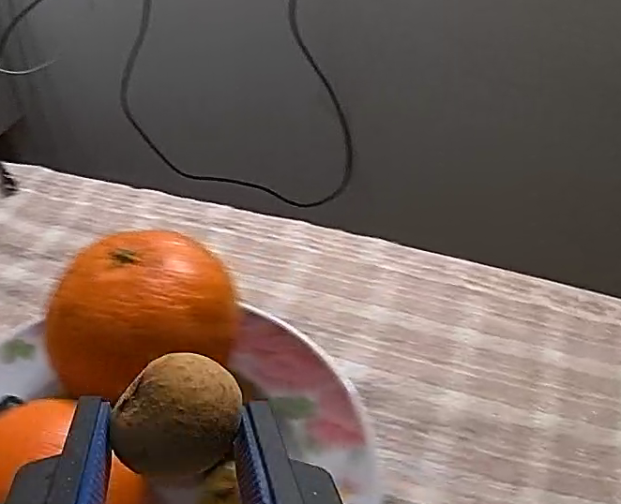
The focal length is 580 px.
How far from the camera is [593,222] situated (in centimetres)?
57.1

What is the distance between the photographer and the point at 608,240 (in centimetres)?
57.9

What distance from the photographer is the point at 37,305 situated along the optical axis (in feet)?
0.934

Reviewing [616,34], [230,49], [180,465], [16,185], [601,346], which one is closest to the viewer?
[180,465]

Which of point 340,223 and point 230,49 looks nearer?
point 230,49

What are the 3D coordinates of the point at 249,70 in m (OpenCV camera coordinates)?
(-0.056, -0.185, 0.571)

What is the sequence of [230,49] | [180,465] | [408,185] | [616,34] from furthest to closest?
[408,185]
[230,49]
[616,34]
[180,465]

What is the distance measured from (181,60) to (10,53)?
0.794ft

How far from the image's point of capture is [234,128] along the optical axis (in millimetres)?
625

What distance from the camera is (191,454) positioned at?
106 millimetres

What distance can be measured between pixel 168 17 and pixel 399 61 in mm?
237

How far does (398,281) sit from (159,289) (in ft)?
0.508

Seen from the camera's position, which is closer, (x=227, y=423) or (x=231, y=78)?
(x=227, y=423)

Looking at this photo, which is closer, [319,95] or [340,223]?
[319,95]

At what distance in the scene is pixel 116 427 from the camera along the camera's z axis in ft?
0.350

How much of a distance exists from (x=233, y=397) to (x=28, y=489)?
0.045m

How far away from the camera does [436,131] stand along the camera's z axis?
56.4 centimetres

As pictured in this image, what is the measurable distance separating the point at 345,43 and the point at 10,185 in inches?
13.09

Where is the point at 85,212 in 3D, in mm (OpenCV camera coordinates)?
(-140, -26, 344)

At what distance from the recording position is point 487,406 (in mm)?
250

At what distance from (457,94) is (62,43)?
43.9 cm

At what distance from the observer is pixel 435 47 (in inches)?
19.97

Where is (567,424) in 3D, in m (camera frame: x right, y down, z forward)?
(0.123, 0.076, 0.243)
